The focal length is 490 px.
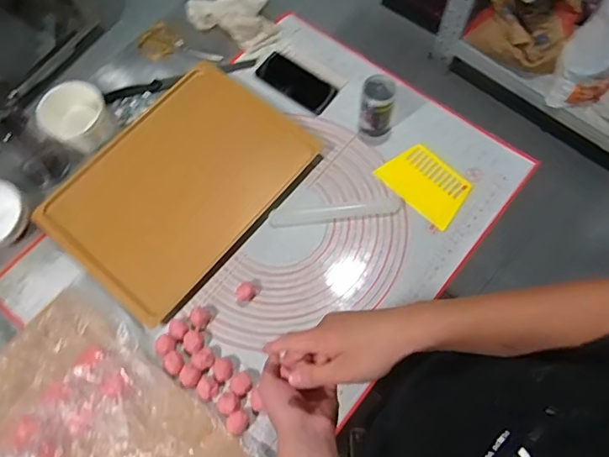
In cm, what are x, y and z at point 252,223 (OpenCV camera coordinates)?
(-9.3, -0.8, 89.3)

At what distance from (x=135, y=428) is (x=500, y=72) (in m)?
1.571

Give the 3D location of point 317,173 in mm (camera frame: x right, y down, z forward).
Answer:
(24, -100, 897)

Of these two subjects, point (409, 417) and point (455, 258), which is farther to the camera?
point (455, 258)

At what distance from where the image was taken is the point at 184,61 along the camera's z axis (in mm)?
1037

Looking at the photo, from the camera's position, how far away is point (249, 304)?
2.685 feet

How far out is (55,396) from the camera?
28.75 inches

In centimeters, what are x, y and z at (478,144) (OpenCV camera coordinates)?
(32.1, -15.5, 91.3)

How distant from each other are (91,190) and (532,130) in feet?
5.237

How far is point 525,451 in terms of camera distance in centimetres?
30.6

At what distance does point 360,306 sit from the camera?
821mm

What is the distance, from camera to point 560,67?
160.6cm

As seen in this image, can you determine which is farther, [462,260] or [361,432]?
[462,260]

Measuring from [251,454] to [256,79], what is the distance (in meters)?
0.679

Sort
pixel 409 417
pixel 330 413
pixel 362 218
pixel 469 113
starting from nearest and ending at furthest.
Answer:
pixel 409 417
pixel 330 413
pixel 362 218
pixel 469 113

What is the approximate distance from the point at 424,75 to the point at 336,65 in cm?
121.4

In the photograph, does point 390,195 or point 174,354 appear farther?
point 390,195

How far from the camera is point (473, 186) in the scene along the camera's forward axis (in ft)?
2.895

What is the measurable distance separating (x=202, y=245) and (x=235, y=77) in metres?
0.349

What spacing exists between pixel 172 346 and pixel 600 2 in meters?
1.685

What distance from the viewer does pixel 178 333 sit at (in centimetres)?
79.2

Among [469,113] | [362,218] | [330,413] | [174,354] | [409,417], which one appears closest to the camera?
[409,417]

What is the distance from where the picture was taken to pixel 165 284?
32.64 inches
